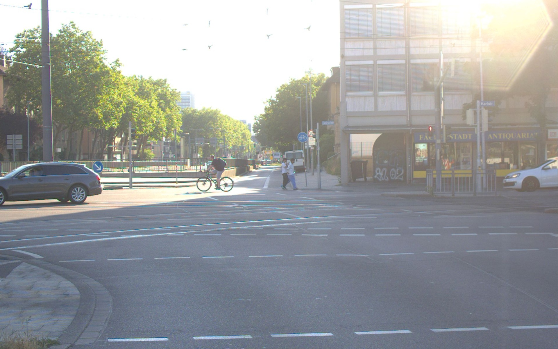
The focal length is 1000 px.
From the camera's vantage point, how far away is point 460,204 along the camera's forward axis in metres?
29.5

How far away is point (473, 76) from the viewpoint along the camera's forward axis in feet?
179

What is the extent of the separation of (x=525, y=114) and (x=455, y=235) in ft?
122

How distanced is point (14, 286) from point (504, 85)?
42769 millimetres

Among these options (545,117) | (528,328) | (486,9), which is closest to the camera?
(528,328)

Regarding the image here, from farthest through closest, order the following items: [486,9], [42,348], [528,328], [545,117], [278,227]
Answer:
[486,9] → [545,117] → [278,227] → [528,328] → [42,348]

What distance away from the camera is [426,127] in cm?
5305

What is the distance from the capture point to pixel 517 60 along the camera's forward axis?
54.3m

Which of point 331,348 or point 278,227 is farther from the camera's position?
point 278,227

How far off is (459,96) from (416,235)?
3687cm

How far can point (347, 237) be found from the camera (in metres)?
18.9

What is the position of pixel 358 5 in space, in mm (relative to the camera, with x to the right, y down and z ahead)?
(4511, -9105, 55124)

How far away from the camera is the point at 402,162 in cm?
5838

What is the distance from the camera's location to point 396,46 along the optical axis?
181 ft

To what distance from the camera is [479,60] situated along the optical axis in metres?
54.6

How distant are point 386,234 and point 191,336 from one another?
11.4 m

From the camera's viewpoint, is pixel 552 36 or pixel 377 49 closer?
pixel 552 36

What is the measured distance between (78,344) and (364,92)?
4808 cm

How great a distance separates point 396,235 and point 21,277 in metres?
8.52

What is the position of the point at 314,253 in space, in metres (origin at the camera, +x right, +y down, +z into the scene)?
(0.59, 1.29, 15.76)

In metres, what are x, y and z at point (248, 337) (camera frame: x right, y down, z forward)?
(-0.24, 1.42, 8.55)

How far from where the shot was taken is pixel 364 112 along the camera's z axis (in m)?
55.3

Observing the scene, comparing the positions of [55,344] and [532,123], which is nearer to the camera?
[55,344]
